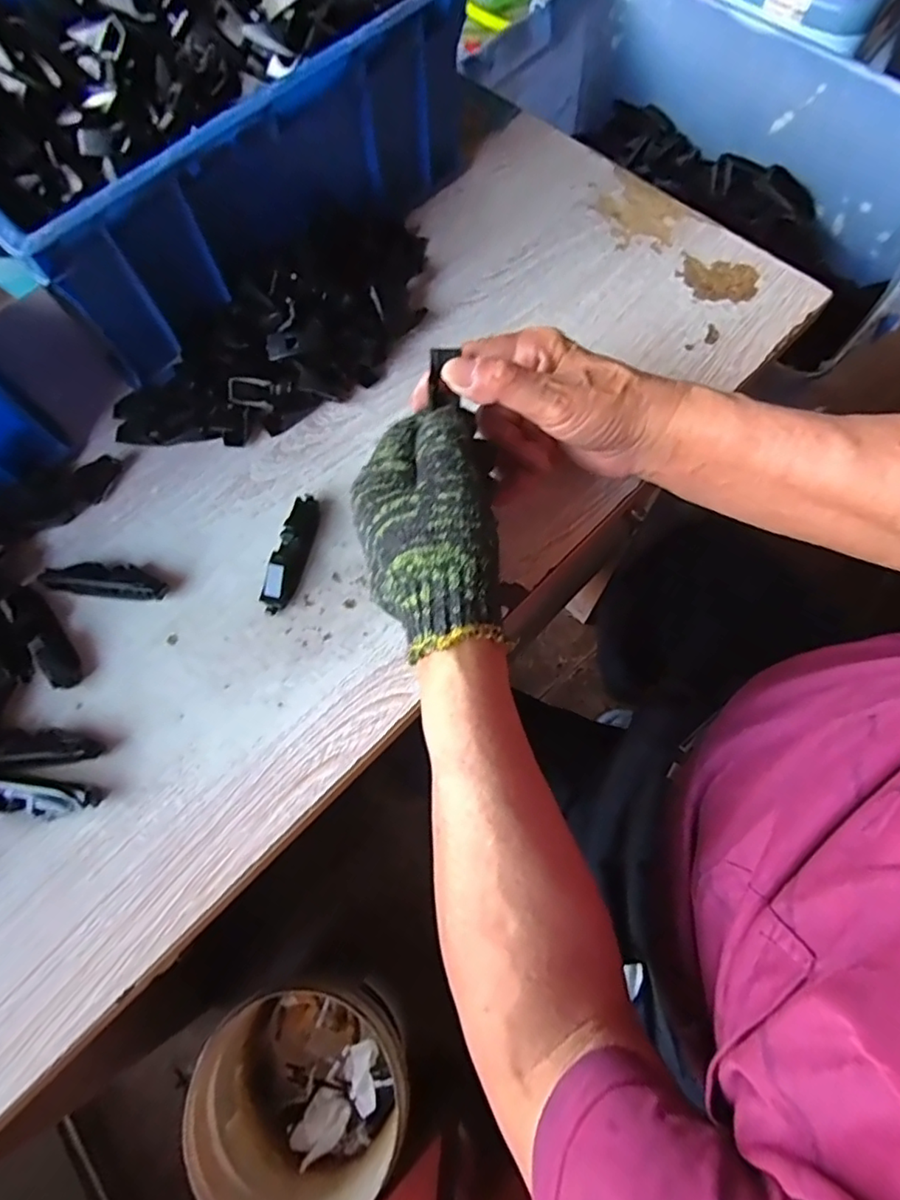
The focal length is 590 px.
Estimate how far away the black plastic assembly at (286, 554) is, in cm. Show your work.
Opposite edges: (311, 495), (270, 614)
True size: about 8.0 cm
Size in the image = sqrt((311 - 270)^2 + (614 - 495)^2) = 126 px
Depth = focal length * true size / size in the image = 590 * 8.0 / 126 = 37.5 cm
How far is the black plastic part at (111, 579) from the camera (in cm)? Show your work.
Opposite edges: (38, 576), (170, 587)
True size: about 8.5 cm
Size in the image = sqrt((170 - 38)^2 + (587 - 576)^2) = 132 px
Depth = focal length * true size / size in the image = 590 * 8.5 / 132 = 38.0 cm
